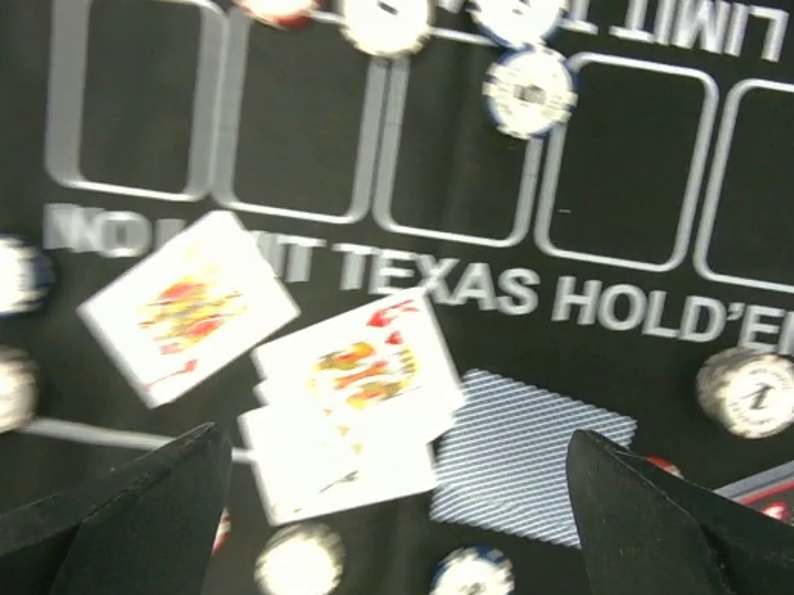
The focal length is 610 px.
**how far in front of the tool tip is the outermost card located at x=205, y=297, along the approach**
Roughly 14 cm ahead of the tips.

**Is the outermost card located at x=205, y=297 right of the gripper or left of it?**
Looks like left.

